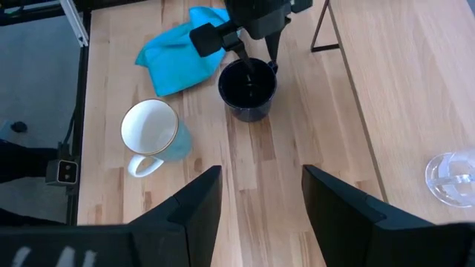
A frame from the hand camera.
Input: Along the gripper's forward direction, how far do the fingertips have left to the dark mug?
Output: Along where the gripper points, the separation between its tips and the dark mug is 37.2cm.
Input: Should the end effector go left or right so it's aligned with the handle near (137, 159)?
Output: Horizontally, the handle near (137, 159) is offset from the gripper to the left.
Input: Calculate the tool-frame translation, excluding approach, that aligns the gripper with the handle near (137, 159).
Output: The in-plane displacement from the gripper axis to the handle near (137, 159) amounts to 18.2cm to the left and 12.1cm down.
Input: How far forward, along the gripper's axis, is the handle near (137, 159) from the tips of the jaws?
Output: In the gripper's forward direction, the gap from the tips to the handle near (137, 159) measures 25.6cm.
